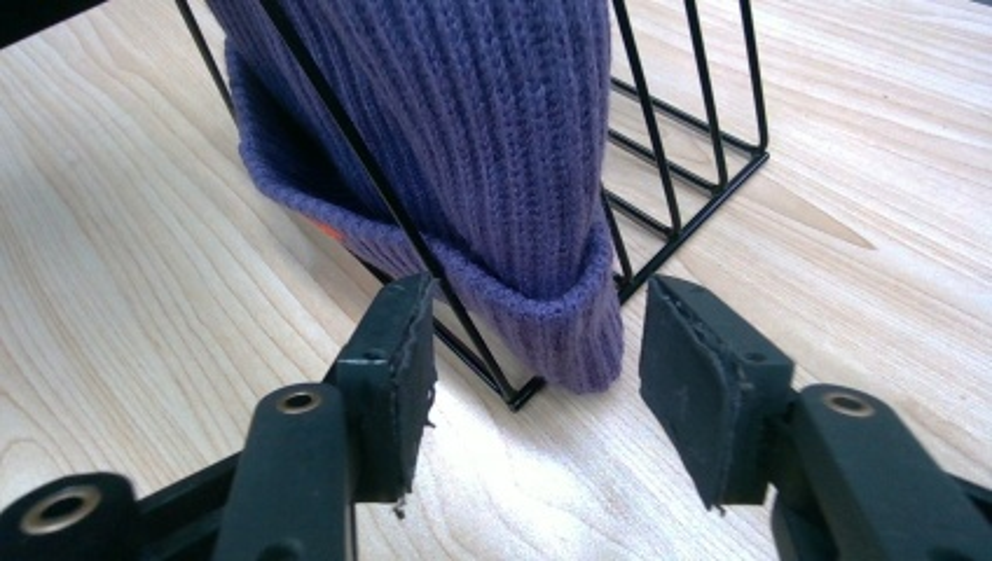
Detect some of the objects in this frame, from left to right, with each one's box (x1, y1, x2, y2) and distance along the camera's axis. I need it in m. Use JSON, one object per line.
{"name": "black wire rack", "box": [175, 0, 770, 411], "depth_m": 0.227}
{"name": "purple knitted beanie", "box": [211, 0, 622, 393], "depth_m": 0.098}

